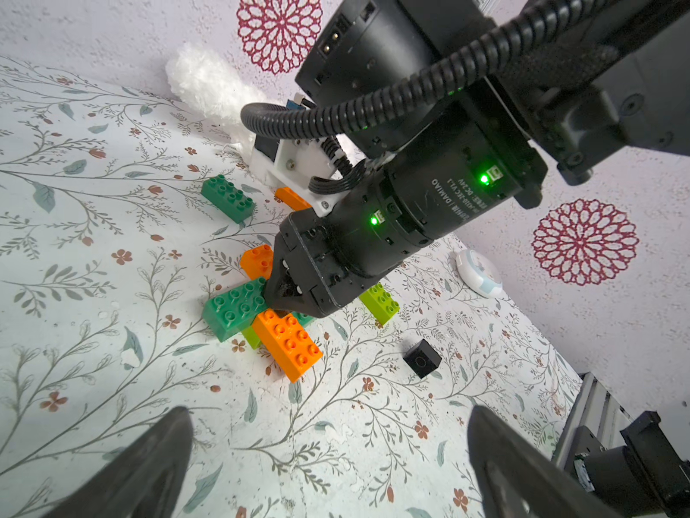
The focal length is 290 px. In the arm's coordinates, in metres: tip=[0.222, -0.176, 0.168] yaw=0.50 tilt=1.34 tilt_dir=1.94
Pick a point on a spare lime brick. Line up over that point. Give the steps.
Spare lime brick: pixel (379, 303)
Spot straight below the gripper: (217, 511)
Error right in the image ~ 0.148 m
Error up in the image ~ 0.211 m
Image right, in the arm's axes = (cos(yaw), sin(yaw)) = (cos(0.50), sin(0.50)) = (0.878, 0.479)
Image up, in the arm's axes = (-sin(yaw), cos(yaw)) = (-0.479, 0.878)
Move = error right * image right + error up * image up = 0.148 * (0.878, 0.479) + 0.211 * (-0.479, 0.878) = (0.029, 0.256) m
Goal = tip + move = (0.222, -0.176) + (0.029, 0.256) = (0.251, 0.080) m
Distance to move = sqrt(0.029**2 + 0.256**2) = 0.258 m
Lined up before the move (within 0.02 m)? 0.258 >= 0.02, so no
